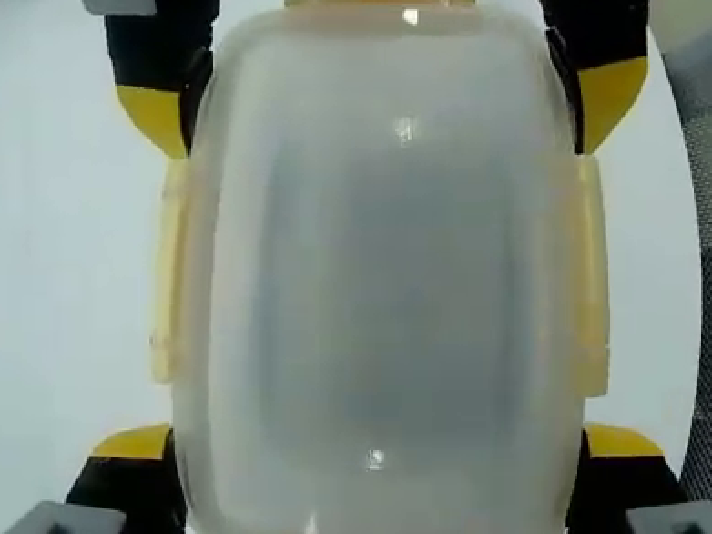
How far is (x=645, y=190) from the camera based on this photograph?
151 mm

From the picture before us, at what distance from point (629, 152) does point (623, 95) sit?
107 mm

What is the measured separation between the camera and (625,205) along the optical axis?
15.2cm

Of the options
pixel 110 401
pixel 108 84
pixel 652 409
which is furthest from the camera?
pixel 108 84

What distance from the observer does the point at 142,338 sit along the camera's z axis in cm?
17.4

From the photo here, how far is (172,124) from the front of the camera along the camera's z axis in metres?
0.097

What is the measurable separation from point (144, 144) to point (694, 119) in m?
0.343

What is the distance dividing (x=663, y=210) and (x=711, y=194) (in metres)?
0.072

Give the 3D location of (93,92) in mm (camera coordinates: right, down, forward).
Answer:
(-188, -118, 203)

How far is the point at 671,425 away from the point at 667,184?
0.128 metres

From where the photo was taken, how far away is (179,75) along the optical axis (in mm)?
83

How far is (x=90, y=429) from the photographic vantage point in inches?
6.80

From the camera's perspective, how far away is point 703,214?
6.66 inches

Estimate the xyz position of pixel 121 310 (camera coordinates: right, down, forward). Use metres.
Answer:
(-0.126, 0.024, 0.177)

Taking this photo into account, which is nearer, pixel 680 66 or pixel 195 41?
pixel 195 41

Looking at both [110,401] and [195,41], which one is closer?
[195,41]

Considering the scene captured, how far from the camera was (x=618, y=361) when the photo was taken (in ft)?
0.474
